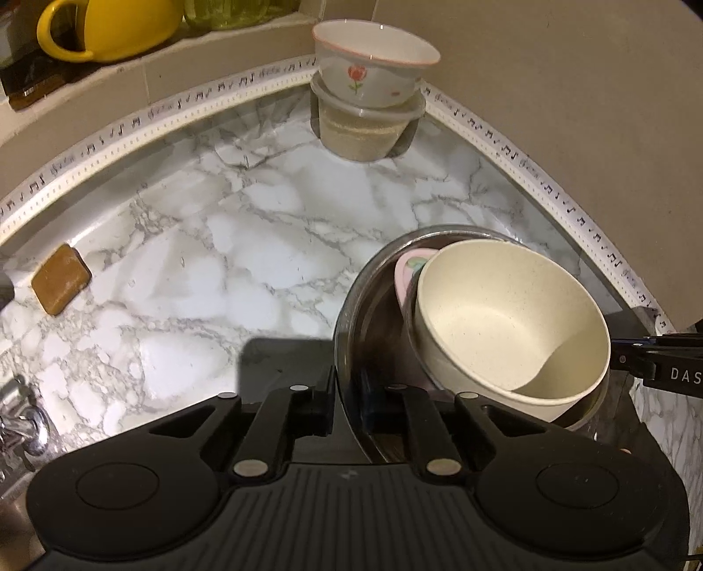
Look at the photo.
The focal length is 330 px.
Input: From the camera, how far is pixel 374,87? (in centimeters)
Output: Somewhere near 22.8 cm.
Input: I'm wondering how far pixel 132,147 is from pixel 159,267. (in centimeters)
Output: Looks like 10.6 cm.
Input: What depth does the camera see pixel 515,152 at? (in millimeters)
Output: Roughly 279 mm.
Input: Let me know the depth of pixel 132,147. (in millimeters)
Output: 208 mm from the camera.
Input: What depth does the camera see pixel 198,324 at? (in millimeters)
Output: Around 212 mm.
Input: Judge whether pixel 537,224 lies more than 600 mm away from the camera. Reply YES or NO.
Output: NO
